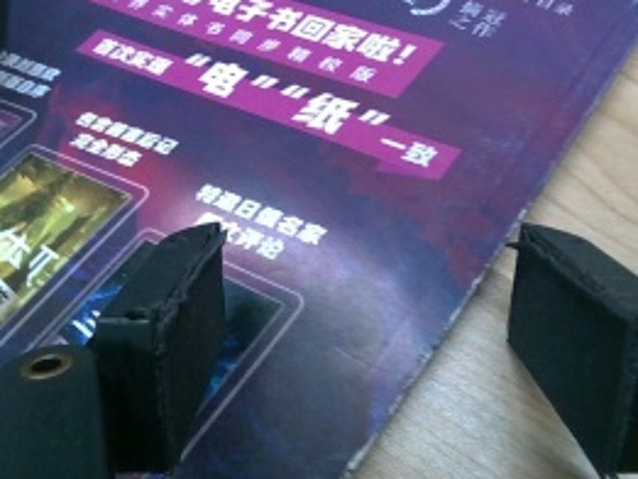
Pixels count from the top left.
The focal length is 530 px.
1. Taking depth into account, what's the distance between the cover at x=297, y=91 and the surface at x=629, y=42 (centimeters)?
I'd say 8.4 centimeters.
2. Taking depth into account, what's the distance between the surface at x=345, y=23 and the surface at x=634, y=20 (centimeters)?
I'd say 7.4 centimeters.
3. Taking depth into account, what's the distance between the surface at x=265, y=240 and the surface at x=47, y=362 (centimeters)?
I'd say 5.6 centimeters.
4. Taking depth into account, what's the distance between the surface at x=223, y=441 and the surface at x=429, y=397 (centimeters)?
I'd say 4.0 centimeters.
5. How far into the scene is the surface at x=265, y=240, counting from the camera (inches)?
I'd say 4.5 inches.
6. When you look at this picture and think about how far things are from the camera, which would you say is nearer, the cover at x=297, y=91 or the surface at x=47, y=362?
That's the surface at x=47, y=362.
